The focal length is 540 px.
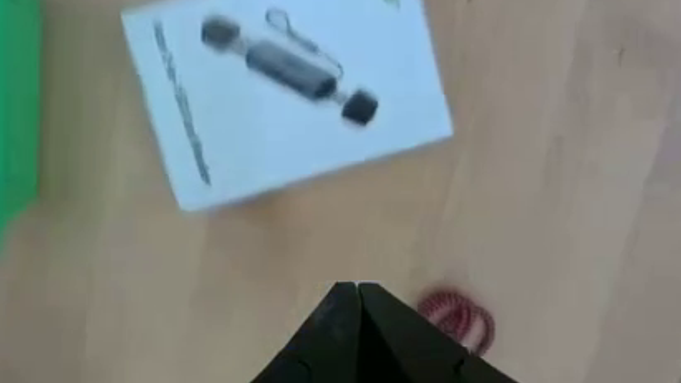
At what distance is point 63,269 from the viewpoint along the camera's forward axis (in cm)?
22.5

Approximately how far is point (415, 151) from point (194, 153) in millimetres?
95

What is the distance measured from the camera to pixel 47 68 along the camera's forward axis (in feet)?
0.71

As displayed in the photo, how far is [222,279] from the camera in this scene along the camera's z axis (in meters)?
0.23

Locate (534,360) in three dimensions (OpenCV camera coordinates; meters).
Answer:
(0.090, 0.079, 0.257)

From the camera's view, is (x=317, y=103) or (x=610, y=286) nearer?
(x=317, y=103)

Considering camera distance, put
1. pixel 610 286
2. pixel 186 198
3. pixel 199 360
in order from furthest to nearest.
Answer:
pixel 610 286, pixel 199 360, pixel 186 198

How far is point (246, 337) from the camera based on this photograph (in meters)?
0.24

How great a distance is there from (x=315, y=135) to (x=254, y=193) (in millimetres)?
34

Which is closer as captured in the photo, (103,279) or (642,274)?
(103,279)

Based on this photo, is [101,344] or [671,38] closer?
[101,344]

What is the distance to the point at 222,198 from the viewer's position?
0.22 metres

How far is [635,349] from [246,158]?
0.20m

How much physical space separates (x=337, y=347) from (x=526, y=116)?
198mm

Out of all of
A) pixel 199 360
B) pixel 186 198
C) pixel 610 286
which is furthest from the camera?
pixel 610 286

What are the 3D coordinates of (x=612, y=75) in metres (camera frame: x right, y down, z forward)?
(0.119, -0.051, 0.250)

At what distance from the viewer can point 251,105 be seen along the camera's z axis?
8.49 inches

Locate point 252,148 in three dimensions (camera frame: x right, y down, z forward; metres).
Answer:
(-0.036, -0.017, 0.217)

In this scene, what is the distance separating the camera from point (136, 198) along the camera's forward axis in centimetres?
22.7

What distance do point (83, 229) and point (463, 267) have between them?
17.0 centimetres

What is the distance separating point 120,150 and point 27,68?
0.05 metres

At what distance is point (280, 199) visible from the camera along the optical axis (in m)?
0.23

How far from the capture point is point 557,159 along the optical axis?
25.0cm
